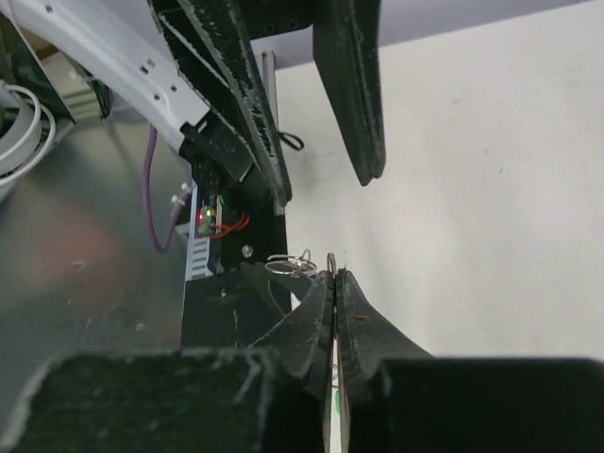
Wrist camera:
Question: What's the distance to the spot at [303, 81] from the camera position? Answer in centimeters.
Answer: 64.9 centimeters

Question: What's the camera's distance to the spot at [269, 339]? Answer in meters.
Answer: 0.088 meters

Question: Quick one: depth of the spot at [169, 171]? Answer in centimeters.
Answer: 61.1 centimeters

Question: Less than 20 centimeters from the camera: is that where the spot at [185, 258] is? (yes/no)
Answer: no

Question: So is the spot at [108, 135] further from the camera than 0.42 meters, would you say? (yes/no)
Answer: yes

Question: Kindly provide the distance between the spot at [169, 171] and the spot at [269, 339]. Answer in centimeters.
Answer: 56.4 centimeters

